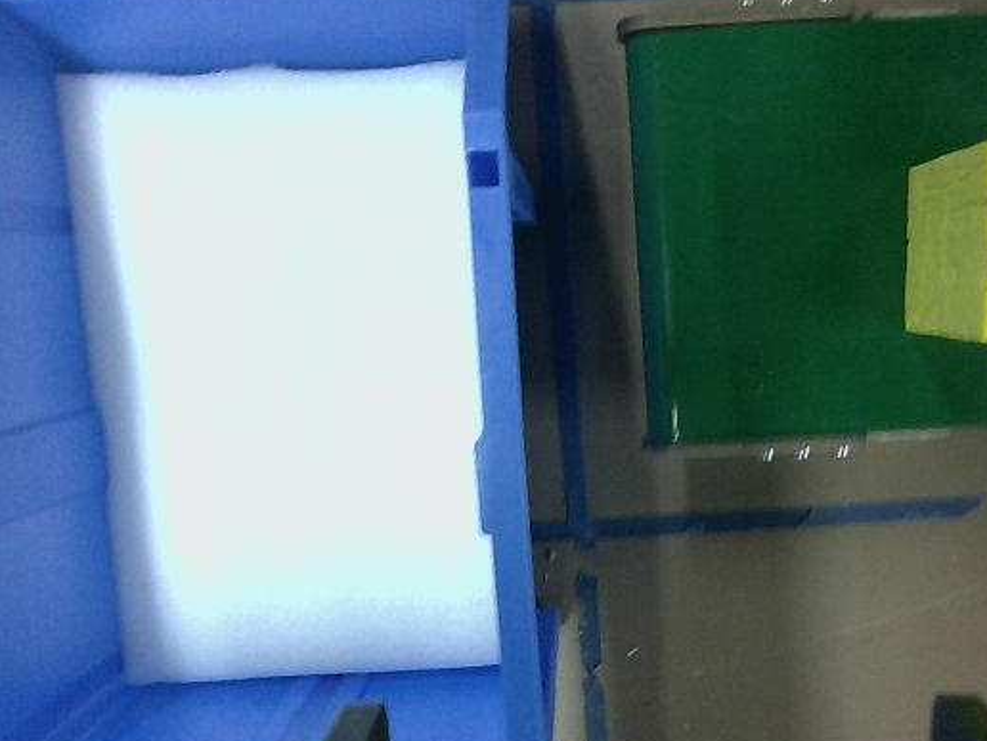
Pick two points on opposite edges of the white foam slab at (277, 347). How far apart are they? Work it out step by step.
Actual span ≈ 24.9 cm
Opposite edges: (260, 67), (298, 673)
Span in the image = √((298 − 260)² + (673 − 67)²) = 607 px
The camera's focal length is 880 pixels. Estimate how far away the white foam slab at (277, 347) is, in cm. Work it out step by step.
Distance = focal length × actual span ÷ span in the image = 880 × 24.9 ÷ 607 = 36.1 cm
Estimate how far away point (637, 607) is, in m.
0.41
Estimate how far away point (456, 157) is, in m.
0.35
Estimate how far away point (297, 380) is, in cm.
36.3
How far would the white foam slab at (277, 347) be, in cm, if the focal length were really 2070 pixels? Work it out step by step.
Distance = focal length × actual span ÷ span in the image = 2070 × 24.9 ÷ 607 = 84.9 cm
